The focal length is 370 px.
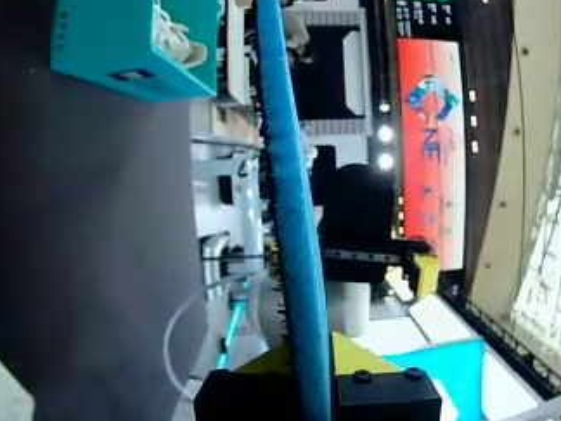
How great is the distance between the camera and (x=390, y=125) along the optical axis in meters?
6.387

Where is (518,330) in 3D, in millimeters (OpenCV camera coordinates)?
(3804, 2021, 4830)

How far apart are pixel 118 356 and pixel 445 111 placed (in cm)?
689.0

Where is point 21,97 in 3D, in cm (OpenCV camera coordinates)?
(-28.0, -11.3, 30.5)

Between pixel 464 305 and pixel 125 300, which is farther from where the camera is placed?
pixel 464 305

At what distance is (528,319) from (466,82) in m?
4.530

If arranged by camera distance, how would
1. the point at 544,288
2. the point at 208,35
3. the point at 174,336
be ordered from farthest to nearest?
the point at 544,288, the point at 174,336, the point at 208,35

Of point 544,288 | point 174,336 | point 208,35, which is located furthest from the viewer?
point 544,288

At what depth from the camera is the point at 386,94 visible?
6331 mm

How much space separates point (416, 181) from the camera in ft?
21.036

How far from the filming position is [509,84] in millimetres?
5038

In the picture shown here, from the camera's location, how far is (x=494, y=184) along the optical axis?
5.714 meters

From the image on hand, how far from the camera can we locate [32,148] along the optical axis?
0.332 metres

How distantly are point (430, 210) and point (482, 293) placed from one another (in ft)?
6.357

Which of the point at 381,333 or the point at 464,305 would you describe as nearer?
the point at 381,333

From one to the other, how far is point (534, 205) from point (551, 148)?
1.008 meters

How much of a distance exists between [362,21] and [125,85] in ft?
22.682

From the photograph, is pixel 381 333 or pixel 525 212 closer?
pixel 381 333

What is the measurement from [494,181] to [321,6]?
4.680 metres

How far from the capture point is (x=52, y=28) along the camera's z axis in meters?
0.336

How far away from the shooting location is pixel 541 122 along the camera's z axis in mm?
4661

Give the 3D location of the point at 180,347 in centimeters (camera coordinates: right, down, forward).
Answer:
(-24.0, 32.1, 80.3)

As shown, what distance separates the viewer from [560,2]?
376.2 centimetres
